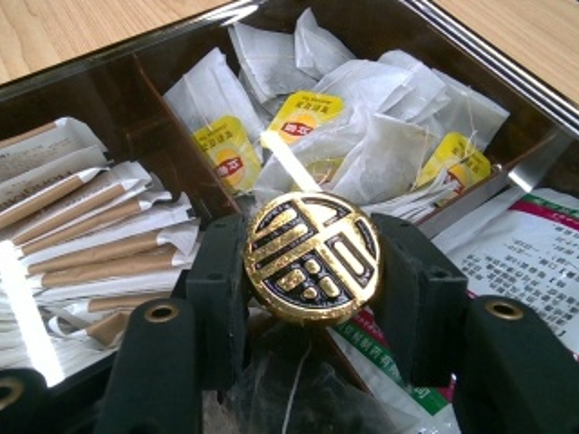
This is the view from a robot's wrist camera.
What depth would a depth sensor at the camera report for the spot at x=322, y=138? Reply in plain English.
The estimated depth of the spot at x=322, y=138 from the camera is 145mm.
I'm wondering how far the spot at x=96, y=237 is from the spot at x=422, y=382. Reply in plain English.
A straight line from the spot at x=422, y=382 to the spot at x=96, y=237 would be 116mm long.
If you measured straight from the spot at x=322, y=138 to the spot at x=98, y=235 with a ruler, what would you get? Reply in plain English.
The straight-line distance between the spot at x=322, y=138 and the spot at x=98, y=235 is 88mm.
